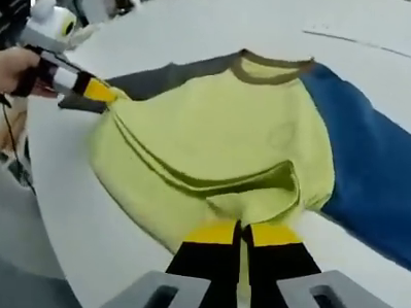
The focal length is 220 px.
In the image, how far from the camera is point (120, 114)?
288 mm

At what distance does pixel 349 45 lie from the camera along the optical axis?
289 millimetres

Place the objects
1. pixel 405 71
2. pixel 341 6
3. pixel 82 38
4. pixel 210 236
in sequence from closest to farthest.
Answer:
pixel 210 236, pixel 405 71, pixel 341 6, pixel 82 38

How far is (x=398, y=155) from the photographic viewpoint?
0.152 meters

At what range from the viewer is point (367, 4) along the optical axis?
40.9 centimetres

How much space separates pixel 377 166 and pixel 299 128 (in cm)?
9.0

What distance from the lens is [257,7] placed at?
533 millimetres

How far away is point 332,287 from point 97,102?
18.28 inches

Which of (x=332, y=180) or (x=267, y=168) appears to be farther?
(x=267, y=168)

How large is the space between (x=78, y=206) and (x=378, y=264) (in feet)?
1.049

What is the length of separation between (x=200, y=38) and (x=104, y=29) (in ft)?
3.357

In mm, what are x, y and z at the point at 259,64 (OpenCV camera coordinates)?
(80, -138, 308)

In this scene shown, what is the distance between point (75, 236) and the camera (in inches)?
8.50

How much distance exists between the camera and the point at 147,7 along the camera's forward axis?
44.62 inches

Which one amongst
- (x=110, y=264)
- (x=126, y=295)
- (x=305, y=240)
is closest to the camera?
(x=126, y=295)

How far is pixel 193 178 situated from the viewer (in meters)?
0.205

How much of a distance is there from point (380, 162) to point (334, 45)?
25.7 centimetres

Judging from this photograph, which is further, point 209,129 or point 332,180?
point 209,129

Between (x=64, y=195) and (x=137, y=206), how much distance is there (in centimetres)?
14.6

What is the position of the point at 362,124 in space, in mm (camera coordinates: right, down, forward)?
(165, -28, 186)

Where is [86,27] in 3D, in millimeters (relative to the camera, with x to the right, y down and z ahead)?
(-828, -780, 1110)

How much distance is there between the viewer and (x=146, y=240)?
0.628 feet

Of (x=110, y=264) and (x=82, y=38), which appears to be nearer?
(x=110, y=264)
